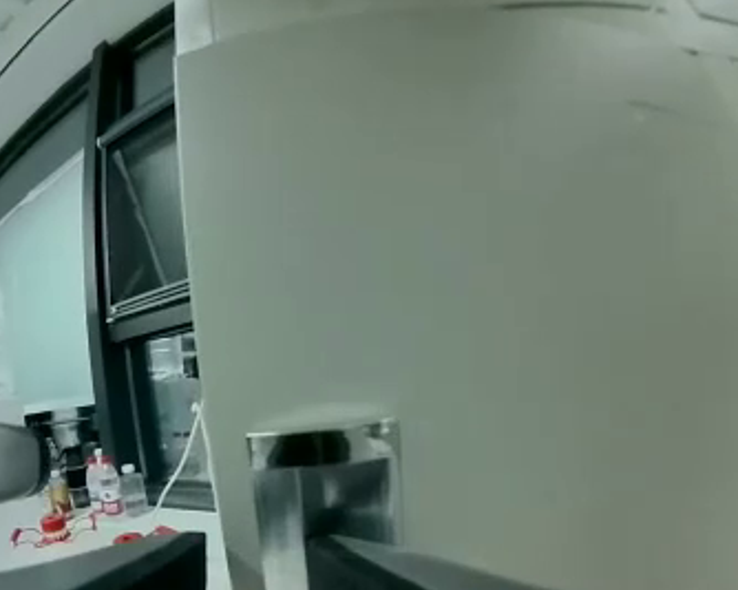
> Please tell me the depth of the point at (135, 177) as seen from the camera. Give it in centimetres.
119.1 cm.
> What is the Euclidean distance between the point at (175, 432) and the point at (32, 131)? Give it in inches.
They're about 84.5 in apart.
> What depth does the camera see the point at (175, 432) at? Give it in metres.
Somewhere near 1.121 m.
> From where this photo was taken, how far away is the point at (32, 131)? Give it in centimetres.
Depth: 138.9 cm.
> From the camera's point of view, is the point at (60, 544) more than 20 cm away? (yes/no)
yes
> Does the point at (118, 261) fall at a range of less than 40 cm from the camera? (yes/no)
no
